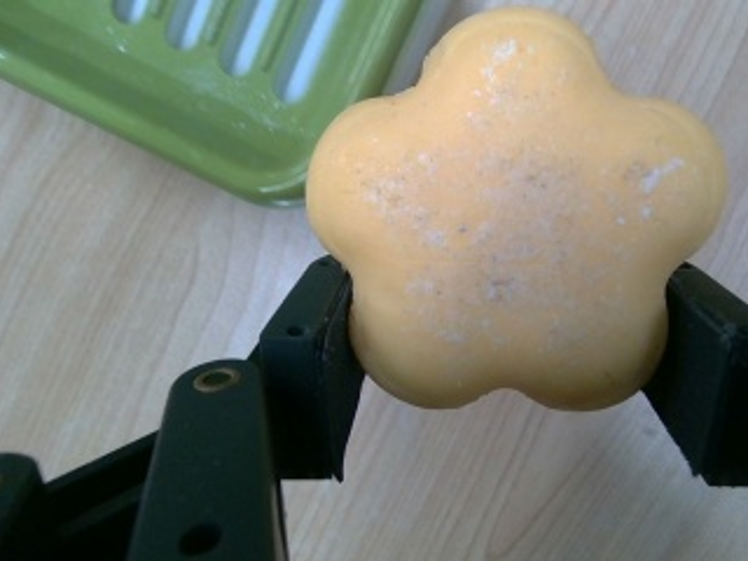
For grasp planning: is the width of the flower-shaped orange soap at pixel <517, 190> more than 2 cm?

yes

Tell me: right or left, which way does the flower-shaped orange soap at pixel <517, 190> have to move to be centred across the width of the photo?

left

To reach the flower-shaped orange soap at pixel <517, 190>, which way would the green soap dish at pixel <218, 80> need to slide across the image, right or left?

right

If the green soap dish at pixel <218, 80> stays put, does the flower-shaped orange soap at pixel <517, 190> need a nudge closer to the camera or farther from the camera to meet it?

farther

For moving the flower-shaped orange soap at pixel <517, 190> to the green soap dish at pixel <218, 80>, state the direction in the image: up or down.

up

